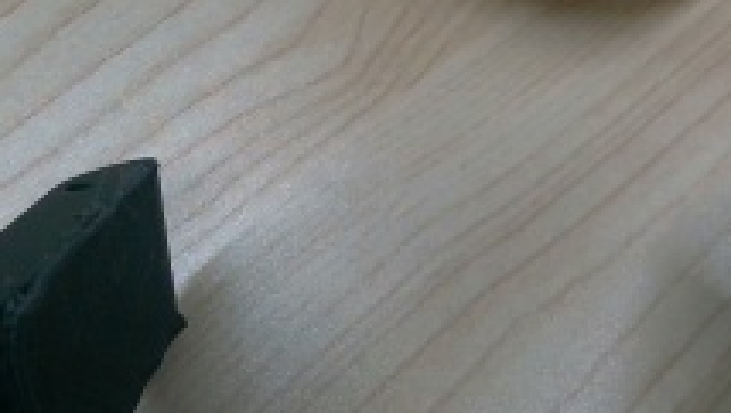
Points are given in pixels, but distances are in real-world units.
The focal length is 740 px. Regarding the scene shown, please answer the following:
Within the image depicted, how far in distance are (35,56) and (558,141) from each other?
85mm

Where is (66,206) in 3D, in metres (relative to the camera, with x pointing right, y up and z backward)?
(-0.032, 0.000, -0.082)

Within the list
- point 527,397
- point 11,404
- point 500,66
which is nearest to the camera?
point 11,404

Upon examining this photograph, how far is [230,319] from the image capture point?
0.103 m

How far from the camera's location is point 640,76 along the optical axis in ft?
0.386

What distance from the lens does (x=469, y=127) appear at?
0.114 m

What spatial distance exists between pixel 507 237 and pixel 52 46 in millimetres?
80

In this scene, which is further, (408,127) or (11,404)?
(408,127)

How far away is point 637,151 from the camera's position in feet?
0.366

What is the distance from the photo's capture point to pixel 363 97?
11.8 cm

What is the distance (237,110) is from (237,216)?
1.8 cm

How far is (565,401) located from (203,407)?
4.8 cm

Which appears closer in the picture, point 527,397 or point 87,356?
point 87,356

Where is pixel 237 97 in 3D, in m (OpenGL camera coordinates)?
(-0.020, 0.017, -0.118)

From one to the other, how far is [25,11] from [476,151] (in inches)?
3.09

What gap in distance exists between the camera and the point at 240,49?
0.122 m

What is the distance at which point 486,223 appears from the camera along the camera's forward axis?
4.22 inches

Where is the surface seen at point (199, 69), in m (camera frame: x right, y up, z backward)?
(-0.026, 0.022, -0.121)

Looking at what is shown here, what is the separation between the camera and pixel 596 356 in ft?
0.321

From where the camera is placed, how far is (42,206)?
0.272 ft

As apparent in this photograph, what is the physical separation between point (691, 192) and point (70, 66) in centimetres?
9.9

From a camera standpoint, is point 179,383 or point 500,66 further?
point 500,66

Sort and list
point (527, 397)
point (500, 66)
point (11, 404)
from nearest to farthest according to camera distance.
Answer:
1. point (11, 404)
2. point (527, 397)
3. point (500, 66)
